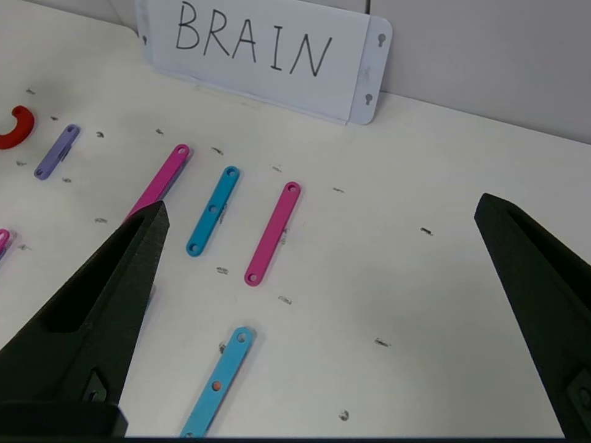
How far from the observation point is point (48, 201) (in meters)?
0.501

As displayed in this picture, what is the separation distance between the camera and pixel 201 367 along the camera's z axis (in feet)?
1.296

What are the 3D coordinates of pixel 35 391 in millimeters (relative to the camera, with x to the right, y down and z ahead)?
(-46, 30, 70)

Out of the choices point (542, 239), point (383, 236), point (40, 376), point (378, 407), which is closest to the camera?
point (40, 376)

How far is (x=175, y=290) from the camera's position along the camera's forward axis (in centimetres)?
43.3

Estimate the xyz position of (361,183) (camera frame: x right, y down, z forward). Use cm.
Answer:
(7.6, -4.3, 46.1)

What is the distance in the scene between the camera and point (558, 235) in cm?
41.2

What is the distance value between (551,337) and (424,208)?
356 mm

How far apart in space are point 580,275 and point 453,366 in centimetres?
31.0

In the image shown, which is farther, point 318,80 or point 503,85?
point 318,80

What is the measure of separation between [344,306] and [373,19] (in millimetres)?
300

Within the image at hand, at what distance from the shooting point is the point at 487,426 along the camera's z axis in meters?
0.348

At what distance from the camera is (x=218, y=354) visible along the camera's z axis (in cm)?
39.9

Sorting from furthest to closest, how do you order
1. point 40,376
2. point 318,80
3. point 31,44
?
1. point 31,44
2. point 318,80
3. point 40,376

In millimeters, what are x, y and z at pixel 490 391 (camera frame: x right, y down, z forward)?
(176, 153, 359)

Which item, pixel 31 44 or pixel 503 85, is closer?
pixel 503 85

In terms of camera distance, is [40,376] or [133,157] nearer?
[40,376]

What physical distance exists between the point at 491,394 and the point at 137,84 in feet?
1.880

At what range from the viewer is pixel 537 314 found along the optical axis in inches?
3.98

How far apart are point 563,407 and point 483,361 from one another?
12.34 inches

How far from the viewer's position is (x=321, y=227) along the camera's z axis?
1.456 ft

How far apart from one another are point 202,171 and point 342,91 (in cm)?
19.5

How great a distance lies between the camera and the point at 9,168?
0.531 meters
